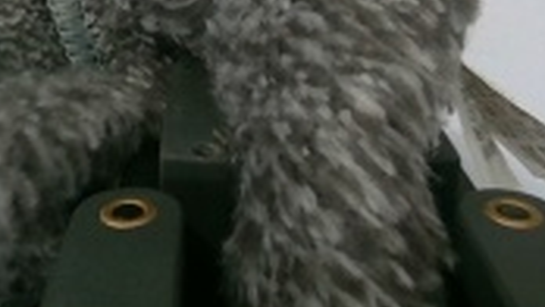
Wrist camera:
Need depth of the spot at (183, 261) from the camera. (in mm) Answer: About 68 mm.
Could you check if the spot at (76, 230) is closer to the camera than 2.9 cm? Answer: No.
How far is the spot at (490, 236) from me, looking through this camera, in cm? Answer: About 7.3 cm.
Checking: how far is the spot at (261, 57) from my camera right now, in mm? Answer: About 77 mm.
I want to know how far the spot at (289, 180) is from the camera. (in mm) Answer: About 74 mm.
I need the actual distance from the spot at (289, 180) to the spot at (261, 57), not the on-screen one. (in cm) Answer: About 1.4 cm.
